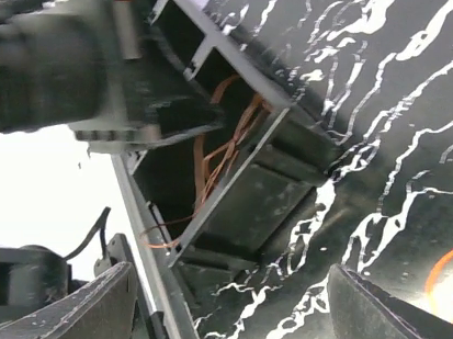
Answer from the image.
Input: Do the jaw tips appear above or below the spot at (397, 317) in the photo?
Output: above
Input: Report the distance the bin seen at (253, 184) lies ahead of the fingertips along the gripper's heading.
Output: 119 millimetres
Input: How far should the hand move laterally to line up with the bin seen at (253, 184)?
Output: right 14 millimetres
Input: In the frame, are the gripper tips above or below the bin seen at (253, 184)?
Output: below
